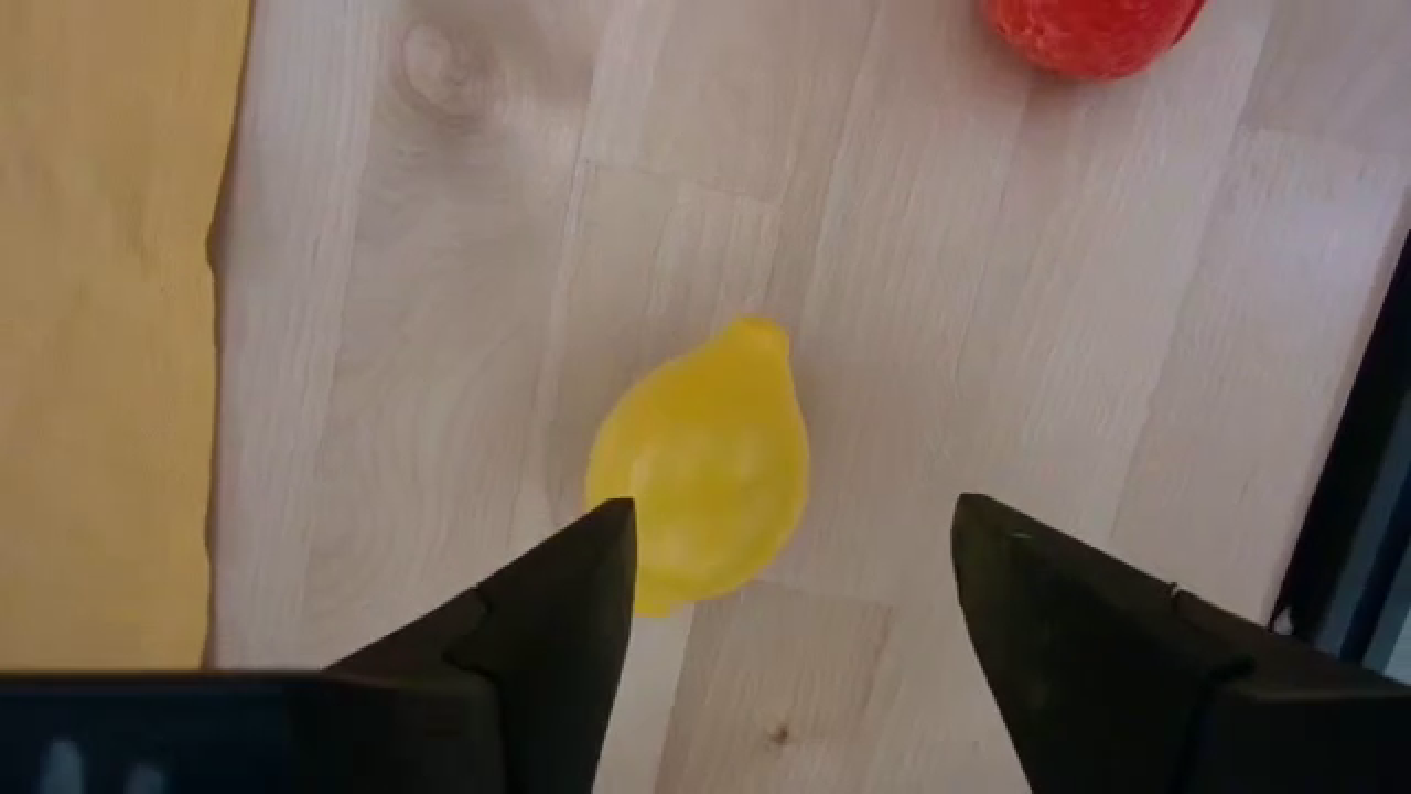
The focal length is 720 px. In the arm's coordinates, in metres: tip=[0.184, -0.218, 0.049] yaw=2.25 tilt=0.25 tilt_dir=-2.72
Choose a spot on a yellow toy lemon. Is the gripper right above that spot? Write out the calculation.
Yellow toy lemon: at (702, 440)
Where the gripper would land: (756, 488)
Error right in the picture ≈ -0.010 m
Error up in the picture ≈ 0.010 m
Picture right, in the arm's axes = (cos(yaw), sin(yaw)) = (cos(2.25), sin(2.25)) = (-0.628, 0.778)
Picture up, in the arm's axes = (-sin(yaw), cos(yaw)) = (-0.778, -0.628)
Move = error right * picture right + error up * picture up = -0.010 * (-0.628, 0.778) + 0.010 * (-0.778, -0.628) = (-0.002, -0.014) m
Goal = tip + move = (0.184, -0.218) + (-0.002, -0.014) = (0.182, -0.232) m
Distance to move = sqrt((-0.002)^2 + (-0.014)^2) = 0.014 m
Lined up (within 0.02 m)? 0.014 < 0.02, so yes
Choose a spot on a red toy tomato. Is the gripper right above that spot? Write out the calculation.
Red toy tomato: at (1094, 40)
Where the gripper would land: (756, 488)
Error right in the picture ≈ 0.064 m
Error up in the picture ≈ 0.084 m
Picture right, in the arm's axes = (cos(yaw), sin(yaw)) = (cos(2.25), sin(2.25)) = (-0.628, 0.778)
Picture up, in the arm's axes = (-sin(yaw), cos(yaw)) = (-0.778, -0.628)
Move = error right * picture right + error up * picture up = 0.064 * (-0.628, 0.778) + 0.084 * (-0.778, -0.628) = (-0.106, -0.003) m
Goal = tip + move = (0.184, -0.218) + (-0.106, -0.003) = (0.078, -0.221) m
Distance to move = sqrt((-0.106)^2 + (-0.003)^2) = 0.106 m
Lined up (within 0.02 m)? 0.106 >= 0.02, so no
